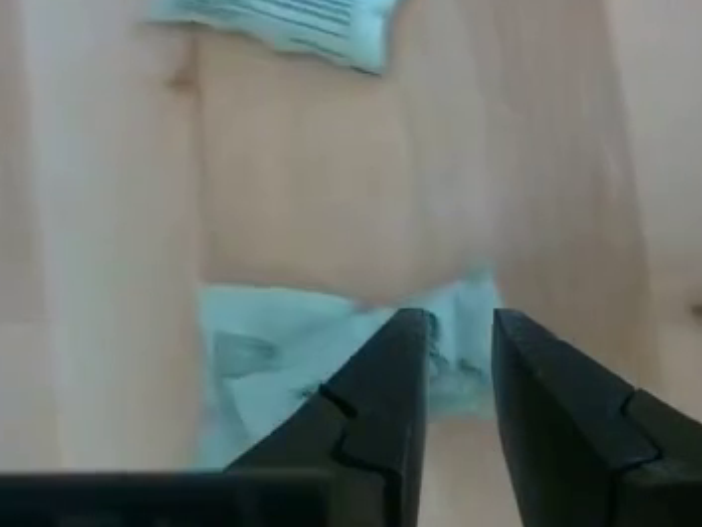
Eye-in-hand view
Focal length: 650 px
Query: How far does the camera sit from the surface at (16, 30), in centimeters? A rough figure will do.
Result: 16 centimeters, roughly.
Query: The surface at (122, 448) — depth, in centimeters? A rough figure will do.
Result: Looks like 15 centimeters.
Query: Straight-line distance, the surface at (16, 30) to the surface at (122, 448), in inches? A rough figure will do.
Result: 4 inches
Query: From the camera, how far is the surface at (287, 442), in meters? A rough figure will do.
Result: It's about 0.07 meters away.
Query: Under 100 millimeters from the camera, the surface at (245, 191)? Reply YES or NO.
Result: NO.
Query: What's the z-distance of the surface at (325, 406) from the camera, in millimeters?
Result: The camera is 73 millimeters from the surface at (325, 406).
